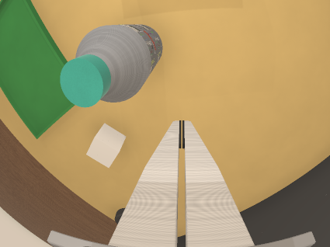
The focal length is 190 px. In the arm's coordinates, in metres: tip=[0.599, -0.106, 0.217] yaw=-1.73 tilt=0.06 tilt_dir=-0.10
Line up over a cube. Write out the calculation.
Cube: pixel (106, 145)
Going straight down, the gripper lands at: (182, 76)
Offset right in the image ≈ -0.110 m
Offset up in the image ≈ -0.090 m
Image right, in the arm's axes = (cos(yaw), sin(yaw)) = (cos(-1.73), sin(-1.73)) = (-0.159, -0.987)
Image up, in the arm's axes = (-sin(yaw), cos(yaw)) = (0.987, -0.159)
Move = offset right × image right + offset up × image up = -0.110 × (-0.159, -0.987) + (-0.090) × (0.987, -0.159) = (-0.071, 0.123) m
New position = tip + move = (0.599, -0.106) + (-0.071, 0.123) = (0.528, 0.017) m
Distance to move = √((-0.071)² + 0.123²) = 0.142 m
Lined up before moving (within 0.02 m)? 0.142 ≥ 0.02, so no
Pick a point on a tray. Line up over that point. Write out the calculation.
Tray: pixel (25, 60)
Going straight down, the gripper lands at: (182, 76)
Offset right in the image ≈ -0.266 m
Offset up in the image ≈ 0.037 m
Image right, in the arm's axes = (cos(yaw), sin(yaw)) = (cos(-1.73), sin(-1.73)) = (-0.159, -0.987)
Image up, in the arm's axes = (-sin(yaw), cos(yaw)) = (0.987, -0.159)
Move = offset right × image right + offset up × image up = -0.266 × (-0.159, -0.987) + 0.037 × (0.987, -0.159) = (0.079, 0.257) m
New position = tip + move = (0.599, -0.106) + (0.079, 0.257) = (0.678, 0.151) m
Distance to move = √(0.079² + 0.257²) = 0.269 m
Lined up before moving (within 0.02 m)? 0.269 ≥ 0.02, so no
